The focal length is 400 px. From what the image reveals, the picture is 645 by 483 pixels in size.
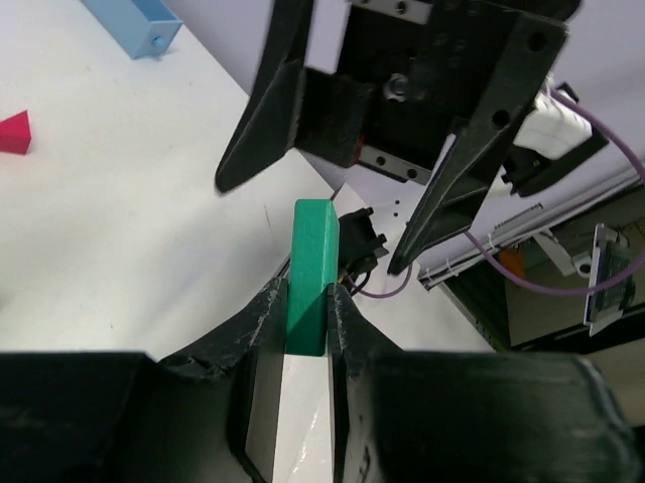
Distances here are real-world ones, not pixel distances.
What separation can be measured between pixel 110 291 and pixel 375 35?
1.241 feet

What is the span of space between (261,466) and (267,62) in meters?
0.180

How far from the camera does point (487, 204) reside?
0.830m

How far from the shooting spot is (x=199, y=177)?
1.992ft

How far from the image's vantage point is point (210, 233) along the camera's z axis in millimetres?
569

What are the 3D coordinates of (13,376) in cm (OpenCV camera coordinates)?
(-2.6, 1.1, 3.3)

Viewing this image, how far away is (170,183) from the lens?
56.4 cm

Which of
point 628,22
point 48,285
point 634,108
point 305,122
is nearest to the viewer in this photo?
point 305,122

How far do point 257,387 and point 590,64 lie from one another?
2.611ft

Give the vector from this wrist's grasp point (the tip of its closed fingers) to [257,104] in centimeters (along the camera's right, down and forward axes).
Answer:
(-2.6, -8.5, 4.3)

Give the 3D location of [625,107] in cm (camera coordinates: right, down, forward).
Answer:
(50.9, -23.3, 65.8)

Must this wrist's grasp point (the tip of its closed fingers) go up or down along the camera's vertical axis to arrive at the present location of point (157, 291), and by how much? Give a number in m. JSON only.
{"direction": "down", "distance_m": 0.038}

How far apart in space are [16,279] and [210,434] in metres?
0.422

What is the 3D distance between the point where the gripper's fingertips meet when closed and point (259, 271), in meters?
0.461

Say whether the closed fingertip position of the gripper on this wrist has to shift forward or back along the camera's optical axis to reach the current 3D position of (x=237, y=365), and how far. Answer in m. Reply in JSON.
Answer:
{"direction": "back", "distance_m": 0.081}

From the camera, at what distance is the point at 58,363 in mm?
34

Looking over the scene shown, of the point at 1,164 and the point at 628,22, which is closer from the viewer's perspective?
the point at 1,164

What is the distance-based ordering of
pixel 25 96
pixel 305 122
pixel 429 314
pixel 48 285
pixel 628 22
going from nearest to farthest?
pixel 305 122
pixel 48 285
pixel 25 96
pixel 628 22
pixel 429 314

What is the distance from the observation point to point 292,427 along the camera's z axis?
1.670 feet

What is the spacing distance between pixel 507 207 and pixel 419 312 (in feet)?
0.946

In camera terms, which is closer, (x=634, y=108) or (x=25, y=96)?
(x=25, y=96)

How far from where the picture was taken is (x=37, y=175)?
436 millimetres

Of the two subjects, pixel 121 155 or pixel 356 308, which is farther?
pixel 121 155

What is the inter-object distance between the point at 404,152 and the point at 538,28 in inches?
3.63

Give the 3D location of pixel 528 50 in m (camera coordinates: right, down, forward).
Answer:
(0.086, -0.081, 0.164)

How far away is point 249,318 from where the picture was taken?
103 mm

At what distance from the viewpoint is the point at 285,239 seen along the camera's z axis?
2.231 feet
